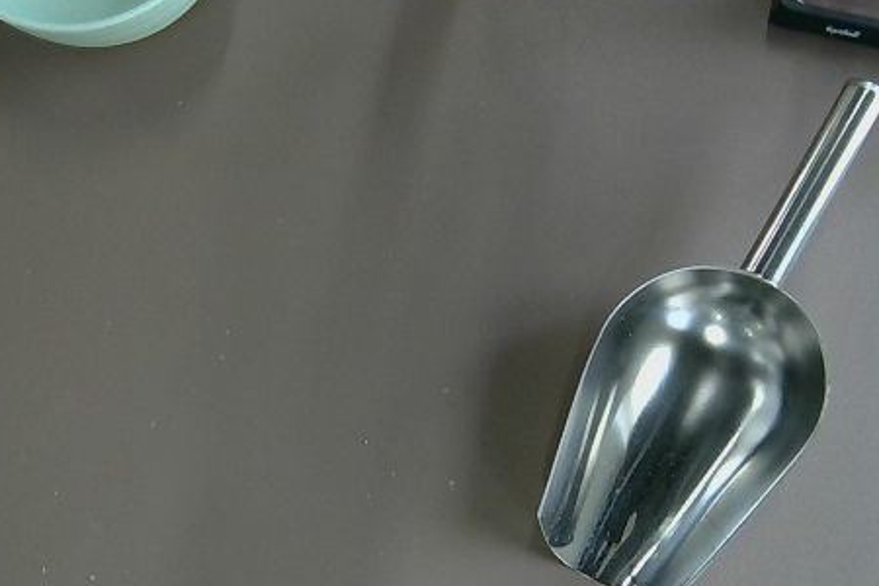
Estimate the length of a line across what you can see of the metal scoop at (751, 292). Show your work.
Physical size ≈ 23.5 cm
Endpoints: (606, 582), (856, 83)
Size in pixels = √((856 − 606)² + (582 − 83)²) = 558 px
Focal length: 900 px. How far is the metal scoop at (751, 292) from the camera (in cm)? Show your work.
Depth = focal length × physical size ÷ size in pixels = 900 × 23.5 ÷ 558 = 37.9 cm
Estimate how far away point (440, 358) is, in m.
0.42
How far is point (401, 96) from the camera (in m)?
0.44
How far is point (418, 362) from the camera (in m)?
0.42
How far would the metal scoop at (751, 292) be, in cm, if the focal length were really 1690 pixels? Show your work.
Depth = focal length × physical size ÷ size in pixels = 1690 × 23.5 ÷ 558 = 71.2 cm
